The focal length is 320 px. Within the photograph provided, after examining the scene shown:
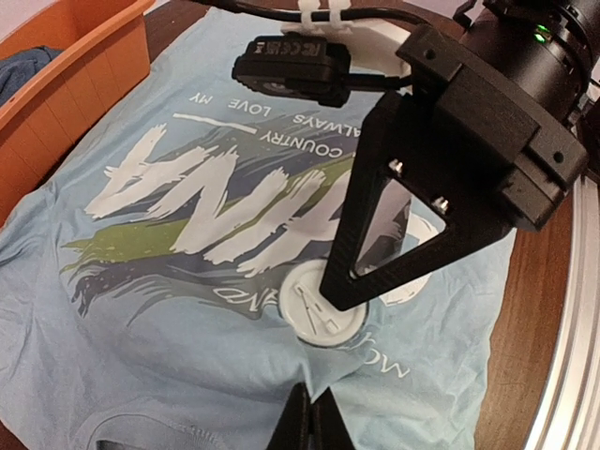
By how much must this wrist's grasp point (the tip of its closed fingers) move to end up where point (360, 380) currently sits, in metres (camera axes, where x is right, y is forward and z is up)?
(0.027, 0.061, -0.024)

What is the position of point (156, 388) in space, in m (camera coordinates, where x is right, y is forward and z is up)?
(-0.086, 0.150, -0.087)

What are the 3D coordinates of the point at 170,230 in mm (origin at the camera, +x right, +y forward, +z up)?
(-102, 220, 3)

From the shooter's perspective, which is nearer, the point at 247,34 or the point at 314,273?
the point at 314,273

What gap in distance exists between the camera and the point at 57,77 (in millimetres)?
196

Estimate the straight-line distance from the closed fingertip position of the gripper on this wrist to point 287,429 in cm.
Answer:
2.9

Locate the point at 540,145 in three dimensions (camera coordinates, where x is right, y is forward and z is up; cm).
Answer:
(6.2, 6.6, 2.4)

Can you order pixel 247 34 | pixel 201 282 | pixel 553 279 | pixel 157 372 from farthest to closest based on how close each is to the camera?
pixel 247 34, pixel 553 279, pixel 201 282, pixel 157 372

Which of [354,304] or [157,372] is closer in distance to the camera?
[354,304]

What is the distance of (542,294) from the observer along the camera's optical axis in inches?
8.17

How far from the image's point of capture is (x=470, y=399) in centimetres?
16.2

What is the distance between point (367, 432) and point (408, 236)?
0.136 meters

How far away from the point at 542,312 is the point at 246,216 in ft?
0.819

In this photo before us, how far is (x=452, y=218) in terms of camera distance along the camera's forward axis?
0.103m

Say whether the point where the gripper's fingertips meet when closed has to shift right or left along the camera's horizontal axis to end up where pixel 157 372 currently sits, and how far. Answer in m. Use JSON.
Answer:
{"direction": "left", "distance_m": 0.084}

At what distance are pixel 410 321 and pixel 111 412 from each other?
7.88 inches

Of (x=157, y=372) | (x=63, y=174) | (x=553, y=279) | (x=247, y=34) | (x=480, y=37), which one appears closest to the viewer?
(x=480, y=37)

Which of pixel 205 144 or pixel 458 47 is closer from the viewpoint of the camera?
pixel 458 47

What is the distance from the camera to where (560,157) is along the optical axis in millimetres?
65

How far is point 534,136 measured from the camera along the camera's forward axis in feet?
0.218

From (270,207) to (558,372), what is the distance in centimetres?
26.7

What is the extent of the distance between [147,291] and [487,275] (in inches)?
9.28

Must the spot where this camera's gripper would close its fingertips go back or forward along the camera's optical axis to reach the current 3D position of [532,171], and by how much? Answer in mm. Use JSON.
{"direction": "back", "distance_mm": 22}

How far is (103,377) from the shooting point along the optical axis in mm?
158

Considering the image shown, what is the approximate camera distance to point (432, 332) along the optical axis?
0.614 feet

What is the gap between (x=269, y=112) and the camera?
11.20 inches

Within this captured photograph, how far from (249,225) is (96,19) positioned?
396 millimetres
